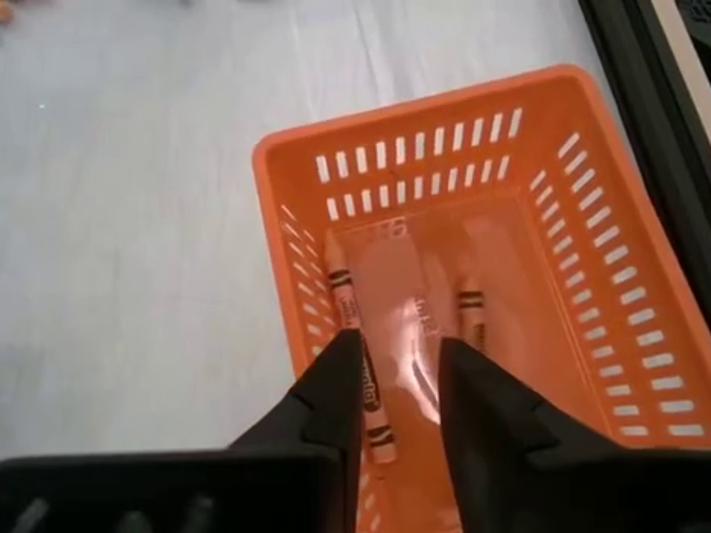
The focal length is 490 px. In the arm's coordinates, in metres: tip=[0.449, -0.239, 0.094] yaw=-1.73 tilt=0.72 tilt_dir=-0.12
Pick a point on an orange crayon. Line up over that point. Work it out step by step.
Orange crayon: at (379, 432)
Where the gripper would land: (387, 401)
Error right in the picture ~ -0.003 m
Error up in the picture ~ -0.012 m
Picture right, in the arm's axes = (cos(yaw), sin(yaw)) = (cos(-1.73), sin(-1.73)) = (-0.159, -0.987)
Picture up, in the arm's axes = (-sin(yaw), cos(yaw)) = (0.987, -0.159)
Move = error right * picture right + error up * picture up = -0.003 * (-0.159, -0.987) + (-0.012) * (0.987, -0.159) = (-0.011, 0.005) m
Target = tip + move = (0.449, -0.239) + (-0.011, 0.005) = (0.438, -0.234) m
Length of the move = sqrt((-0.011)**2 + 0.005**2) = 0.012 m
Lined up before moving (within 0.02 m)? 0.012 < 0.02, so yes
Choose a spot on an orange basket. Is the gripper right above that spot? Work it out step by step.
Orange basket: at (477, 181)
Where the gripper would land: (387, 401)
Error right in the picture ~ 0.038 m
Error up in the picture ~ 0.085 m
Picture right, in the arm's axes = (cos(yaw), sin(yaw)) = (cos(-1.73), sin(-1.73)) = (-0.159, -0.987)
Picture up, in the arm's axes = (-sin(yaw), cos(yaw)) = (0.987, -0.159)
Move = error right * picture right + error up * picture up = 0.038 * (-0.159, -0.987) + 0.085 * (0.987, -0.159) = (0.078, -0.051) m
Target = tip + move = (0.449, -0.239) + (0.078, -0.051) = (0.527, -0.290) m
Length of the move = sqrt(0.078**2 + (-0.051)**2) = 0.093 m
Lined up (within 0.02 m)? 0.093 >= 0.02, so no
